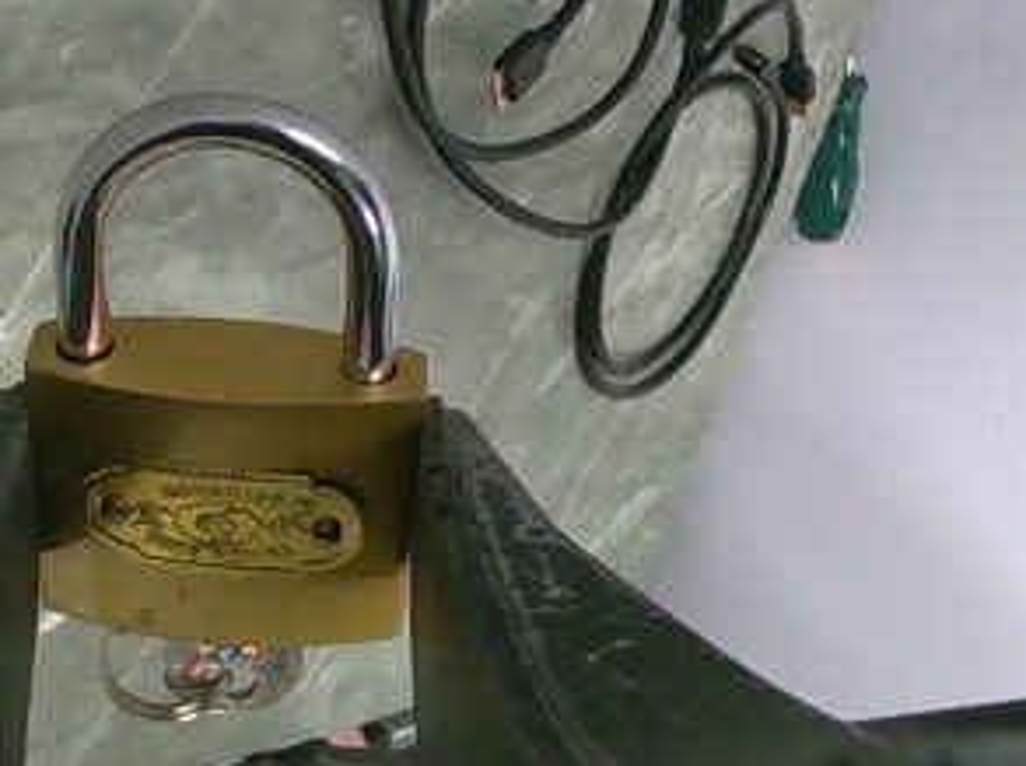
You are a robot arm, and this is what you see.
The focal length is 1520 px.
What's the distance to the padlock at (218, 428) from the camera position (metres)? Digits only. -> 0.135
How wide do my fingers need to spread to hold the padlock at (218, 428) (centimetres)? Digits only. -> 3.6
